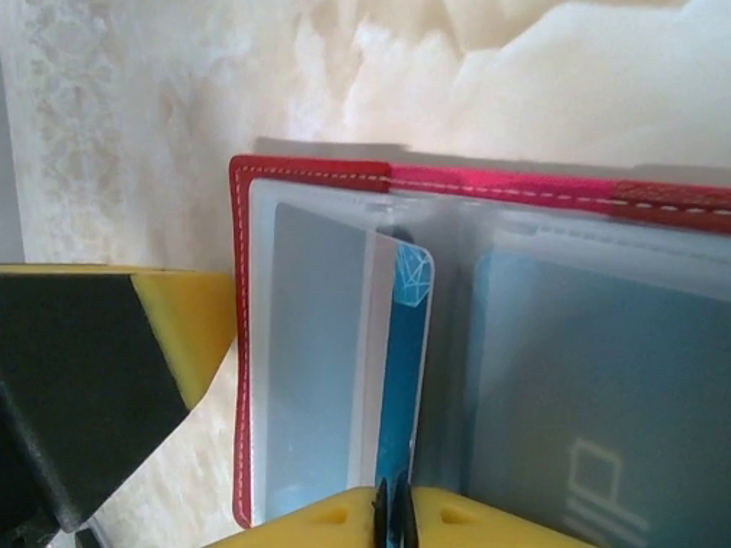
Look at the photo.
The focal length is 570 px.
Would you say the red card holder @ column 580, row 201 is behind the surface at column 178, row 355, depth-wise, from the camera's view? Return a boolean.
False
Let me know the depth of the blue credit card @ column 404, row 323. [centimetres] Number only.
9.4
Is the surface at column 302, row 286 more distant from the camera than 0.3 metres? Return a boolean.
False
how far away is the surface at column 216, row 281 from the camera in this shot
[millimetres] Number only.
154
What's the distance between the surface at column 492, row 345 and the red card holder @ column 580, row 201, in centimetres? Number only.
2.6
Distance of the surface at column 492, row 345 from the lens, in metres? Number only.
0.089
